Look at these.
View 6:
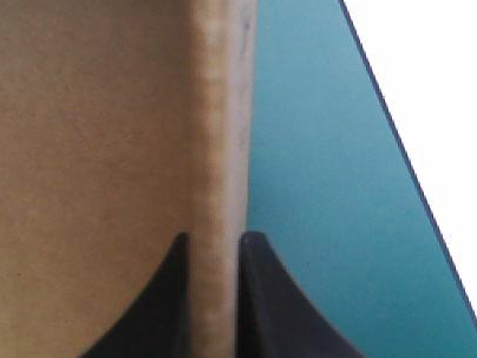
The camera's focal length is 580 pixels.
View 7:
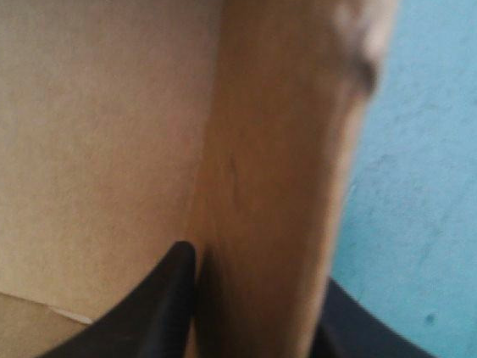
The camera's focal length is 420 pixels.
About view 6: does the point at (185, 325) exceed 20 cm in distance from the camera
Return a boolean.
false
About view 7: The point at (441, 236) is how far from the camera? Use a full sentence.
The estimated depth of the point at (441, 236) from the camera is 19.3 cm.
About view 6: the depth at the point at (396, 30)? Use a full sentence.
Along the camera's viewing axis, the point at (396, 30) is 33.4 cm out.
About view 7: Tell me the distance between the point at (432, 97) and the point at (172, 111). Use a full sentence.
Taking depth into account, the point at (432, 97) and the point at (172, 111) are 12.1 cm apart.
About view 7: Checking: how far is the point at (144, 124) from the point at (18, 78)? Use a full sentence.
Between the point at (144, 124) and the point at (18, 78), the distance is 6.8 cm.
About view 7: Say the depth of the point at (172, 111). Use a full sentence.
The scene depth at the point at (172, 111) is 20.0 cm.
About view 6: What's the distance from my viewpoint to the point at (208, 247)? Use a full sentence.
From where the picture was taken, the point at (208, 247) is about 8.0 cm away.
